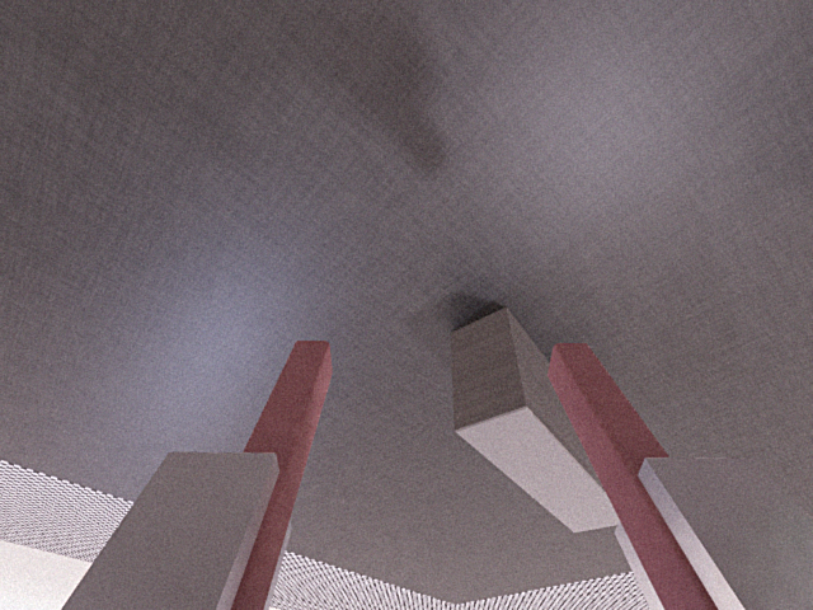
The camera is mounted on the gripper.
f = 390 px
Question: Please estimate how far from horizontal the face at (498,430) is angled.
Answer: 0°

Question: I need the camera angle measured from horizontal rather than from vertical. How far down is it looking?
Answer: 49°

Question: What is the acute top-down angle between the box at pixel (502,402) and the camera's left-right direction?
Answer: 53°

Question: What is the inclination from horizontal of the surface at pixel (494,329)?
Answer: 90°

